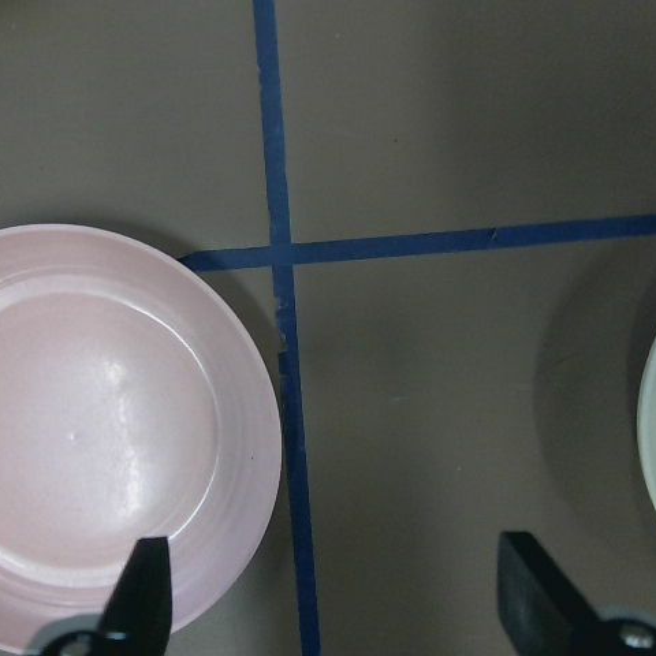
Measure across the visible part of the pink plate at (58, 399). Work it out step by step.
Real size: about 19.3 cm
Edge pixels: (29, 225), (84, 614)
Size in the image = sqrt((84 - 29)^2 + (614 - 225)^2) = 393 px
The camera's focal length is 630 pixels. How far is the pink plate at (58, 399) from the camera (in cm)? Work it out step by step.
Distance from the camera = focal length * real size / size in the image = 630 * 19.3 / 393 = 30.9 cm
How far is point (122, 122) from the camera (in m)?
0.296
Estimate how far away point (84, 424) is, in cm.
30.9
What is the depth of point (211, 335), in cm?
30.4
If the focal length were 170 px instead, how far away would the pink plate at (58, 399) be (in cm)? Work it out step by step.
Distance from the camera = focal length * real size / size in the image = 170 * 19.3 / 393 = 8.3 cm
